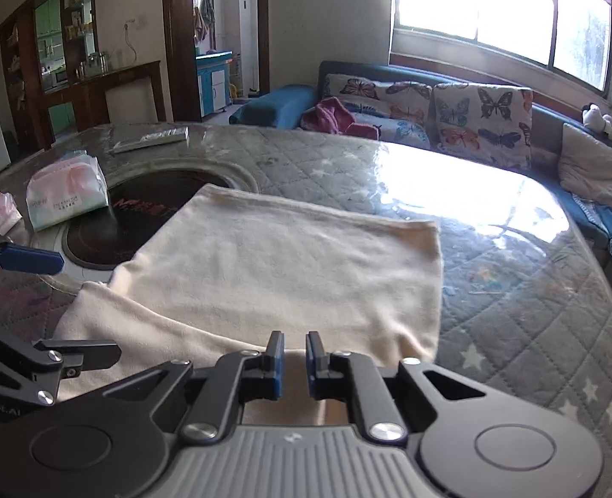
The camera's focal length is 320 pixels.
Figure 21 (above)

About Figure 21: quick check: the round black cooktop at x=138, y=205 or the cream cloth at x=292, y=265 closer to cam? the cream cloth
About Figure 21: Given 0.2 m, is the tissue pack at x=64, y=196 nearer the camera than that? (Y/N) N
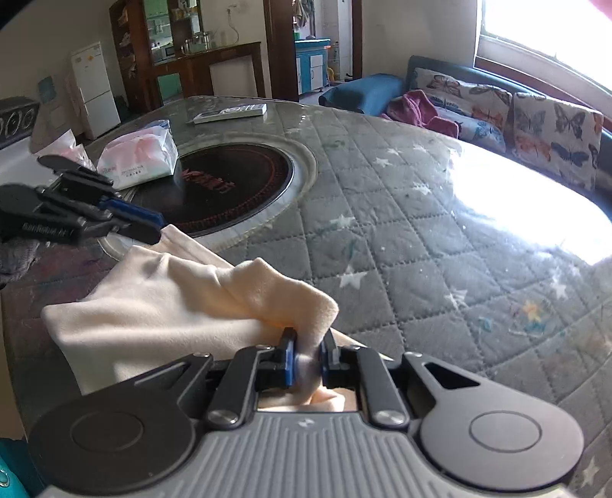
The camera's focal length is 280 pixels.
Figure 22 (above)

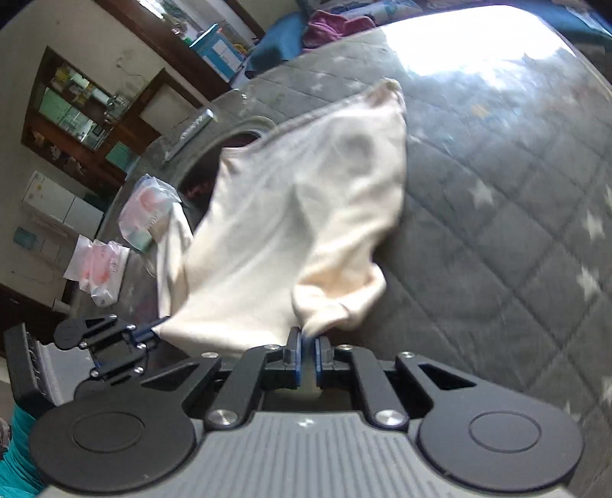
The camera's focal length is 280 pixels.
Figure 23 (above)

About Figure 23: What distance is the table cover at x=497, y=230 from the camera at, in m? 0.188 m
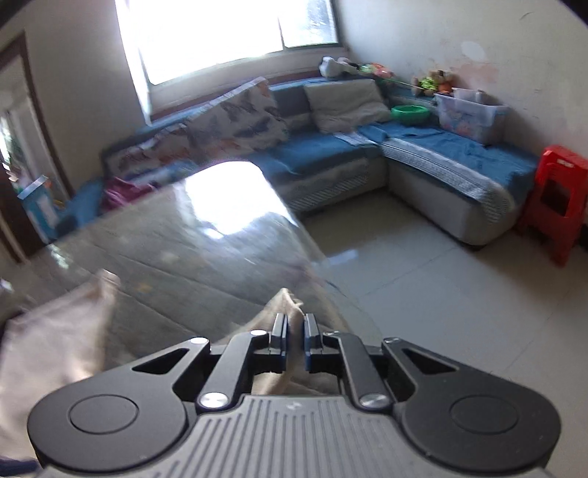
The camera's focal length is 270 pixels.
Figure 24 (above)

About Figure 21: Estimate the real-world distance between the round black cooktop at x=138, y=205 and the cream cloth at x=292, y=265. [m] 0.238 m
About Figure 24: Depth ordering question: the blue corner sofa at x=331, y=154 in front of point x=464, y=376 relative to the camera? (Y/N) N
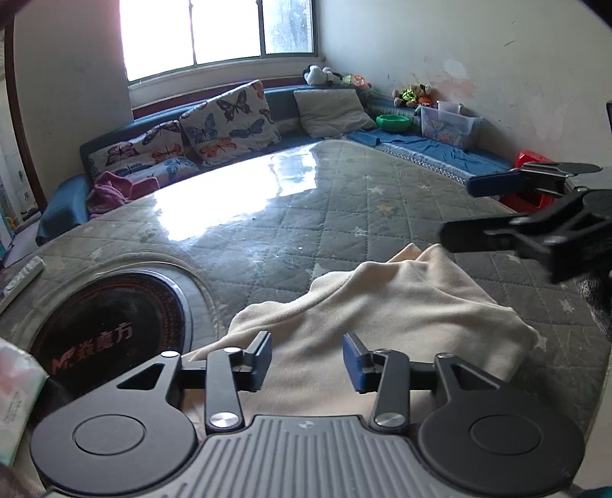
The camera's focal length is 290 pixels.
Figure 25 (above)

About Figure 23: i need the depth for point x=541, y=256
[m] 0.161 m
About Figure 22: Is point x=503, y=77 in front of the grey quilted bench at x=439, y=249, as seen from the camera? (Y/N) N
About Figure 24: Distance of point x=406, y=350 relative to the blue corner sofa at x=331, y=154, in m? 1.393 m
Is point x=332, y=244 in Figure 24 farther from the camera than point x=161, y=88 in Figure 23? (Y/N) N
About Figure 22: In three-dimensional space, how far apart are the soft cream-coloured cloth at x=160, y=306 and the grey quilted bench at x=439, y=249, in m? 0.229 m
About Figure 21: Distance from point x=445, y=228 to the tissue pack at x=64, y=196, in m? 0.478 m
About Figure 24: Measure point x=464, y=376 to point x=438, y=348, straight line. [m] 0.887 m
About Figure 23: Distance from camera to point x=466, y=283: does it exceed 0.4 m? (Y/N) N
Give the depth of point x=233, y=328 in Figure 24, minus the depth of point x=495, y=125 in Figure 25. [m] -1.196 m
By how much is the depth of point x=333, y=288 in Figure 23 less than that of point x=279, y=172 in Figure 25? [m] 0.308 m
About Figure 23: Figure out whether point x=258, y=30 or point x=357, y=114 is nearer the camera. point x=357, y=114
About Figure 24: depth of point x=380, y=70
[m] 1.748 m
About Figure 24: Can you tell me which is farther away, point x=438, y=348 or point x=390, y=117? point x=390, y=117
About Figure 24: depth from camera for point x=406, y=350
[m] 0.081 m
